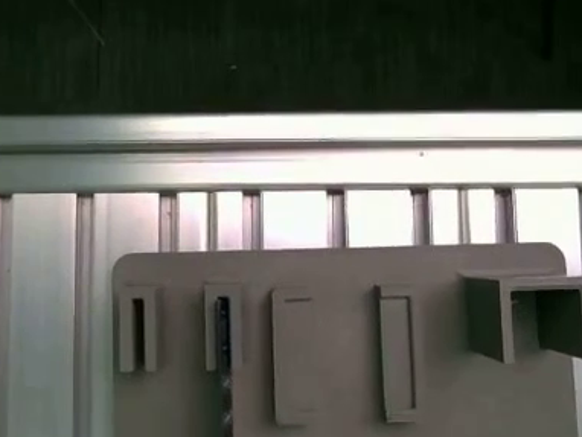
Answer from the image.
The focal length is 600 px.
[request] Please report the distance between the lens and the grey moulded tray at (444,436).
[reply] 27.7 centimeters.
[request] What's the as-the-crow-flies distance from the grey moulded tray at (444,436) to the edge rail at (246,133)?
[reply] 16.4 centimeters.
[request] Verify: the spot at pixel (137,20) has smaller depth from the camera than the edge rail at (246,133). Answer yes or no.
[reply] No.
[request] Say the depth of the spot at pixel (319,107).
[reply] 109.5 centimeters.
[request] how far past the spot at pixel (40,191) is the spot at pixel (500,70), depth-wise
[reply] 83.6 centimeters.
[request] Report the point-to-point distance between the spot at pixel (561,253) and the spot at pixel (319,107).
[reply] 84.1 centimeters.
[request] Please tell me the depth of the spot at pixel (185,66) as seen from the camera.
[reply] 108.7 centimeters.
